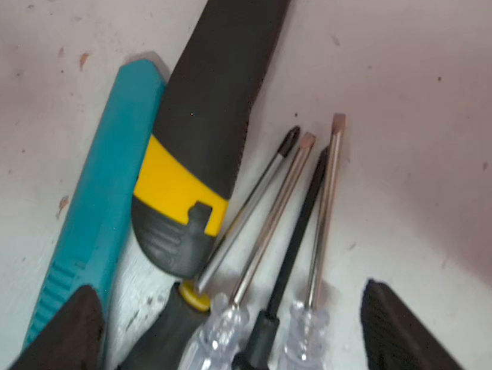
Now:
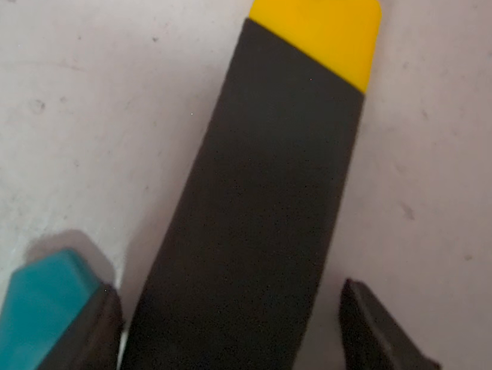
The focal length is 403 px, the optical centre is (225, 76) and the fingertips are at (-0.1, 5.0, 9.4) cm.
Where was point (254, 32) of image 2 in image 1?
out of view
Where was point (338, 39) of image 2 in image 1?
out of view
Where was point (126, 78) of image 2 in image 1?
out of view
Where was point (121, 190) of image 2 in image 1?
[175, 29]
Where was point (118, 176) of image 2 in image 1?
[174, 21]
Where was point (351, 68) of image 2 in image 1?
out of view
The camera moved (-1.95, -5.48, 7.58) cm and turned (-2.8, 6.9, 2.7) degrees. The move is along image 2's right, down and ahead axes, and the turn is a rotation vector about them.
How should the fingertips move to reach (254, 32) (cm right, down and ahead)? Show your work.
In image 1: out of view, so can't triangulate
Depth ≈ 9.0 cm
Right of the camera = (x − centre x) × depth ÷ focal length = (254 − 225) × 9.0 ÷ 403 = 0.6 cm
Down from the camera = (y − centre y) × depth ÷ focal length = (32 − 76) × 9.0 ÷ 403 = -1.0 cm
Offset = (right, down, depth) − fingertips = (0.6, -1.0, 9.0) − (-0.1, 5.0, 9.4) = (0.7, -6.0, -0.4) cm
If I closed now, would that point be between the fingertips? no
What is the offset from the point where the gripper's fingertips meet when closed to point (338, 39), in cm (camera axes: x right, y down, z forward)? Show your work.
In image 1: out of view, so can't triangulate
Depth ≈ 8.8 cm
Right of the camera = (x − centre x) × depth ÷ focal length = (338 − 225) × 8.8 ÷ 403 = 2.5 cm
Down from the camera = (y − centre y) × depth ÷ focal length = (39 − 76) × 8.8 ÷ 403 = -0.8 cm
Offset = (right, down, depth) − fingertips = (2.5, -0.8, 8.8) − (-0.1, 5.0, 9.4) = (2.6, -5.8, -0.6) cm
If I closed now, would that point be between the fingertips? no
